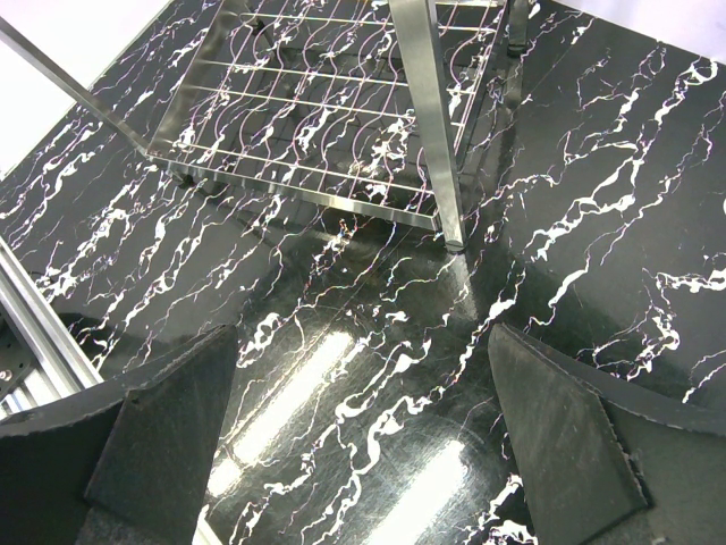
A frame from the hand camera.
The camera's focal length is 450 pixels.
How much distance separates the camera from the point at (540, 70), in inches? Say it as you would aloud. Answer: twenty inches
I want the one farther from the camera, the point at (179, 367) or the point at (404, 408). Answer: the point at (404, 408)
What's the camera depth reading for the point at (435, 38), in inches? Say it as you would aloud. Answer: nine inches
For this image, determine the depth of the point at (23, 258). [inches] Say it as you would aloud. Answer: twenty-five inches
Is the camera more than 9.7 inches away from the point at (567, 219)? (Y/N) Answer: Y
distance from camera to the point at (622, 259), in inches? Say it as you would aloud. Answer: seventeen inches
